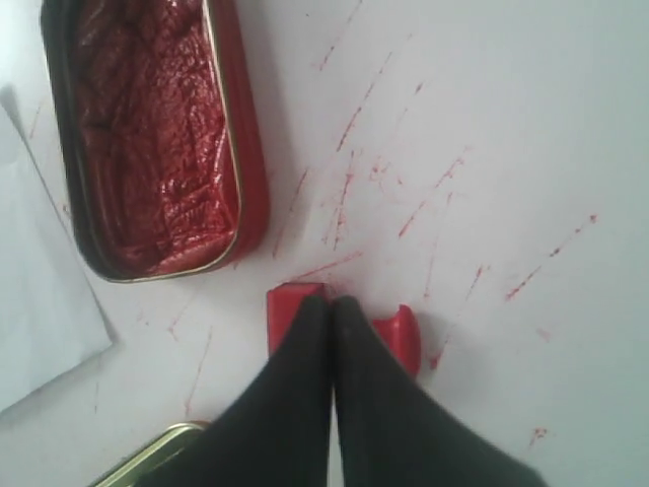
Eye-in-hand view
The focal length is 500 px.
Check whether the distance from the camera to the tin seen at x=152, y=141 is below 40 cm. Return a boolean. True
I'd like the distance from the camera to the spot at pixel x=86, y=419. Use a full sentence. The picture puts the spot at pixel x=86, y=419 at a depth of 24.0 cm.
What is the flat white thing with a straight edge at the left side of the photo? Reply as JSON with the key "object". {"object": "sheet of paper or paper napkin"}
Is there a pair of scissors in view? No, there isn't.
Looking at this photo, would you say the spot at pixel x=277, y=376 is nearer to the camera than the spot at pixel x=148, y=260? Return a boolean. True
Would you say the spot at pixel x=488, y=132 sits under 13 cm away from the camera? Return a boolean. False
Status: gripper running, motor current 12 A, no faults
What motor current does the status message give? 12 A
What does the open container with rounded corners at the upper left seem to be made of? Metal
